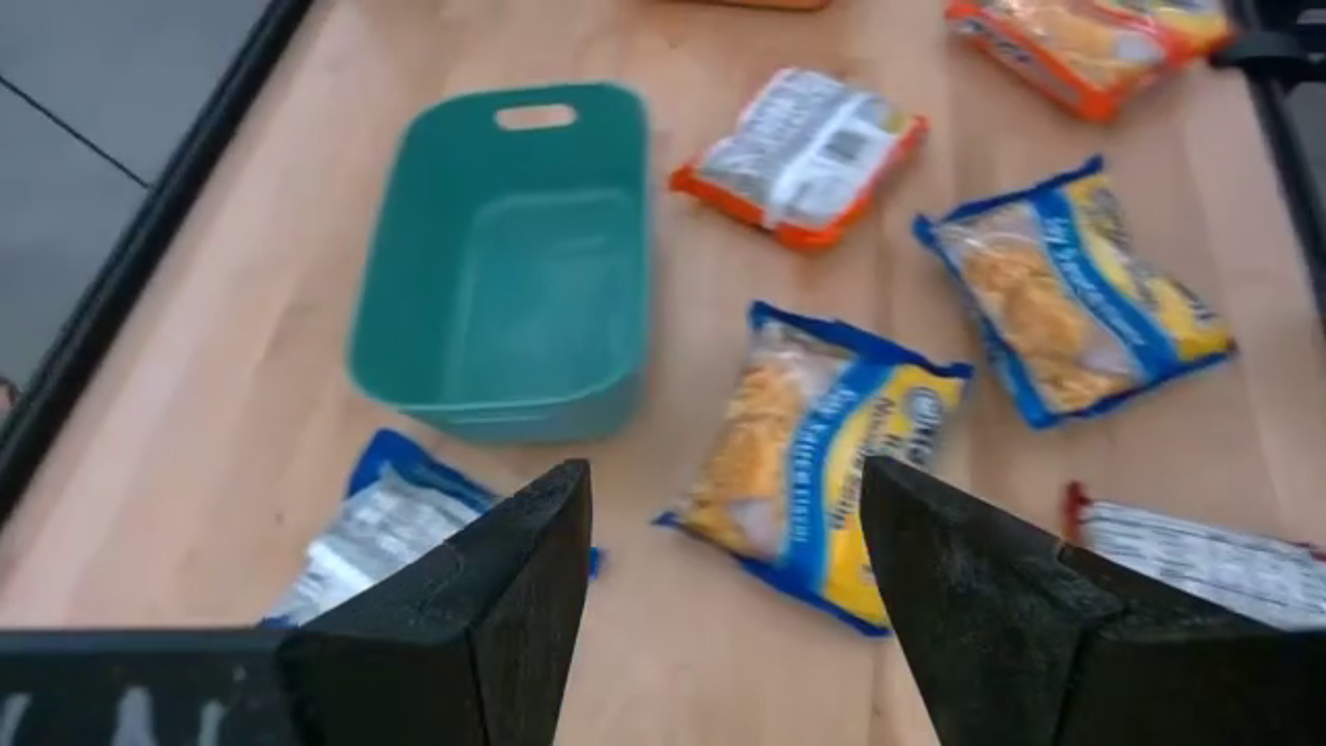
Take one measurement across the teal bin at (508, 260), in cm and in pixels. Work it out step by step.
Physical span: about 16.5 cm
Edge pixels: (365, 262), (649, 262)
Span in pixels = 649 - 365 = 284 px
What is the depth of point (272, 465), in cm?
39.0
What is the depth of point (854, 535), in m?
0.30
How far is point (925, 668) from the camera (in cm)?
8.6
